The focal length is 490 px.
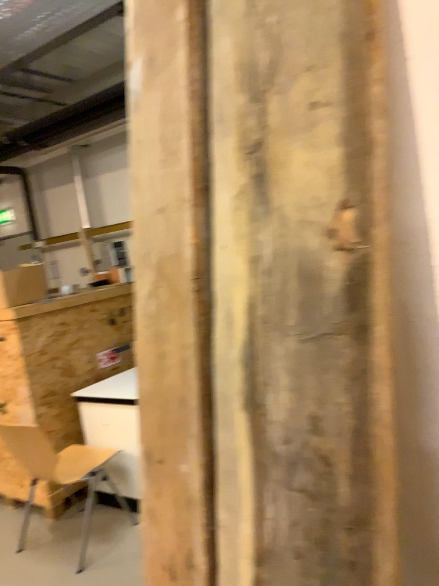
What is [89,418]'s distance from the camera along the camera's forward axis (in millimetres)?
3131

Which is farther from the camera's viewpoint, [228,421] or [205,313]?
[205,313]

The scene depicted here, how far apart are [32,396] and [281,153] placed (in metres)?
2.95

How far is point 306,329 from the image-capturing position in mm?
624

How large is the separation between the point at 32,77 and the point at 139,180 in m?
3.85

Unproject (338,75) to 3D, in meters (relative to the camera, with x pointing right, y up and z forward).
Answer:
(0.15, 0.27, 0.62)

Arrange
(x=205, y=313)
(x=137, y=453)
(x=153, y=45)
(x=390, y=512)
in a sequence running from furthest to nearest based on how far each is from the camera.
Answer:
(x=137, y=453)
(x=153, y=45)
(x=205, y=313)
(x=390, y=512)

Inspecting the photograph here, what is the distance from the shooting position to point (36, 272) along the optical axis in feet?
11.1

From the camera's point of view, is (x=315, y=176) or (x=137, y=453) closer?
(x=315, y=176)

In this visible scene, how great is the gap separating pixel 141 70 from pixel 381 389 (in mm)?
715

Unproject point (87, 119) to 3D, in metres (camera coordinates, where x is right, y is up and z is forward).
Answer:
(-1.08, 1.37, 4.02)

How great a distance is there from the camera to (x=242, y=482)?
28.2 inches

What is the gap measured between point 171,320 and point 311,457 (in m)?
0.36

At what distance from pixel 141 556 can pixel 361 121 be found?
2.96ft

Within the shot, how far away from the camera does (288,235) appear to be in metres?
0.64

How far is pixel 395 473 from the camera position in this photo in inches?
33.6

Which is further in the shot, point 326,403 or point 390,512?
point 390,512

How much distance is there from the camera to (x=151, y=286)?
899 millimetres

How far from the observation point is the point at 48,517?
9.97ft

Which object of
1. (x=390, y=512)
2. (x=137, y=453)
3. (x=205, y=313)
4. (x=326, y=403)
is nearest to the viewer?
(x=326, y=403)

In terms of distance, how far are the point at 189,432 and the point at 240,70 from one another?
22.7 inches

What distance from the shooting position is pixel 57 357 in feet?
10.9

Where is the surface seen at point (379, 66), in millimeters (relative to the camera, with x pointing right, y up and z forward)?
(234, 320, 712)
